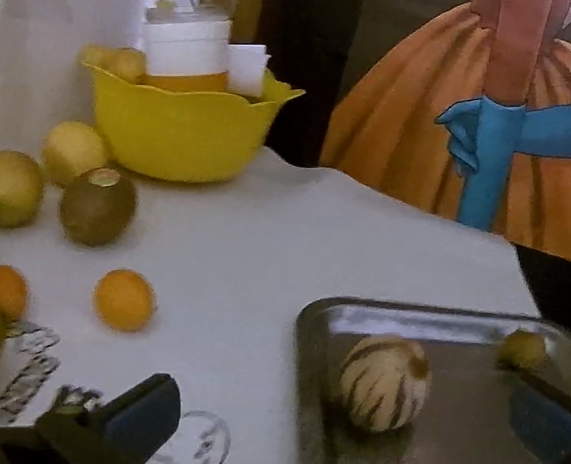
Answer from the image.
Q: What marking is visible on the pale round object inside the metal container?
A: It has dark, irregular stripes running over its surface.
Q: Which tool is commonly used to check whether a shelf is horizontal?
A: A spirit level
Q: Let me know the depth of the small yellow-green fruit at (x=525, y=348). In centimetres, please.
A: Its depth is about 30.5 cm.
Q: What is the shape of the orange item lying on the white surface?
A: Round, like a ball
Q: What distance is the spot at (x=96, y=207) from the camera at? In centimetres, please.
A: Roughly 33.7 cm.
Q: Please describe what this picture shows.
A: The picture shows a white table with several round, fruit-like items, a yellow bowl holding various items and a metal tray, with a colourful illustration of an orange garment and a blue-gloved arm in the background.
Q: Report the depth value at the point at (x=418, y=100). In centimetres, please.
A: Estimated at 75.9 cm.
